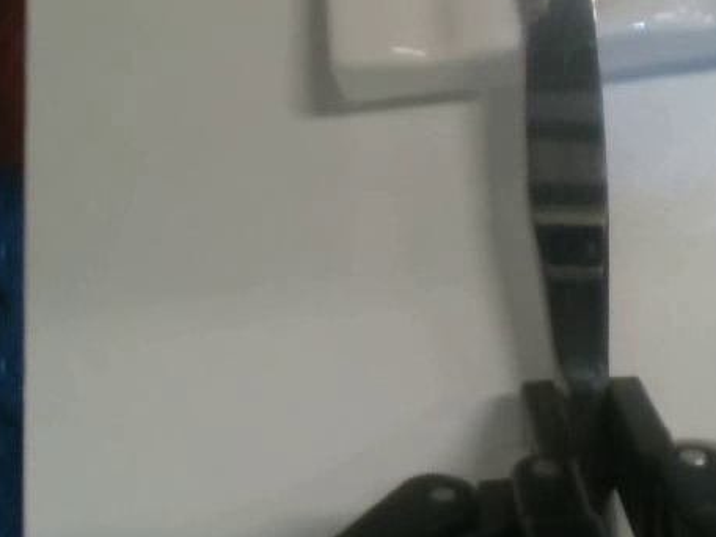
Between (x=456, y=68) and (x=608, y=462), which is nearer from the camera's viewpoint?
(x=608, y=462)

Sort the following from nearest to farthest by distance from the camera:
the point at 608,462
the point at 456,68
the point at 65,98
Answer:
the point at 608,462
the point at 456,68
the point at 65,98

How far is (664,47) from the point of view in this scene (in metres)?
0.204

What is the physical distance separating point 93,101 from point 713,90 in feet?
0.477

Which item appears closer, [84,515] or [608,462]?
[608,462]

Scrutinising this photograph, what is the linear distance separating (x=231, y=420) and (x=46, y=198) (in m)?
0.070

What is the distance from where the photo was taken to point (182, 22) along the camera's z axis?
0.763ft

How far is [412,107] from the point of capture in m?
0.223

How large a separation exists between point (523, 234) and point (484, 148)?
0.022 meters

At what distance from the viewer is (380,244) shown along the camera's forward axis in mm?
221

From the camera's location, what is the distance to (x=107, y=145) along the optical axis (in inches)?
9.13

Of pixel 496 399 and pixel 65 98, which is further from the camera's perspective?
pixel 65 98

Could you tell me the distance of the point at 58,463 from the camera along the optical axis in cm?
22.6

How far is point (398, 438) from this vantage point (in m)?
0.216

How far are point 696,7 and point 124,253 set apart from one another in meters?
0.140

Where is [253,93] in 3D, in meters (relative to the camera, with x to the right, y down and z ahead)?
(-0.025, -0.042, 0.228)

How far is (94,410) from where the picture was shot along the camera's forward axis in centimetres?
22.6

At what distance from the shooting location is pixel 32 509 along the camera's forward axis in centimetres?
22.6

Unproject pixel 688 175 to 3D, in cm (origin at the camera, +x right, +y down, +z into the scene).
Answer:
(7.5, -2.1, 21.3)

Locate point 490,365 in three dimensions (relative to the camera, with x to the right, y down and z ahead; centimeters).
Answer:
(3.0, 2.2, 21.5)

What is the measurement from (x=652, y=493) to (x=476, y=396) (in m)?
0.078

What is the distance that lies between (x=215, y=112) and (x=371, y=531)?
0.436 feet

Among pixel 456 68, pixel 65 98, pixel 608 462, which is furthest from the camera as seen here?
pixel 65 98
